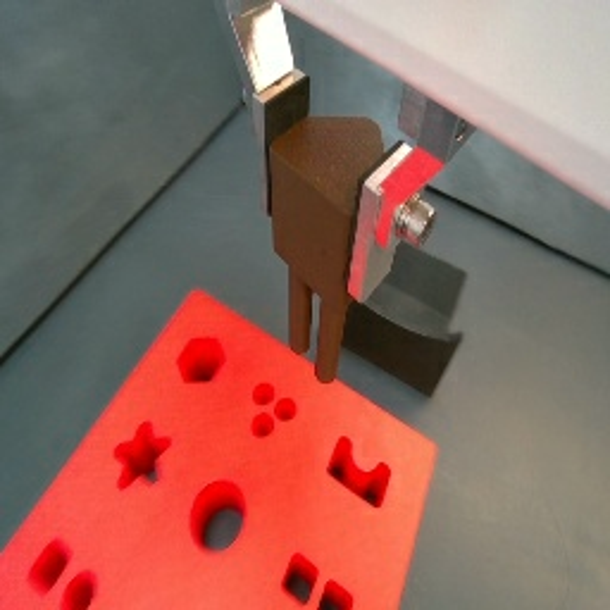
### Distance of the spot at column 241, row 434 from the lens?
Around 27.8 cm.

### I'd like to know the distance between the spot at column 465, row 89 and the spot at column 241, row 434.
Roughly 24.4 cm in a straight line.

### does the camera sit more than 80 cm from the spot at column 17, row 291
No

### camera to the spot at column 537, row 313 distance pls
41.3 cm.

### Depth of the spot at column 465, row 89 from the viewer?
Somewhere near 6.8 cm.

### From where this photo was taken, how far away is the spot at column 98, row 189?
Maybe 41.4 cm.

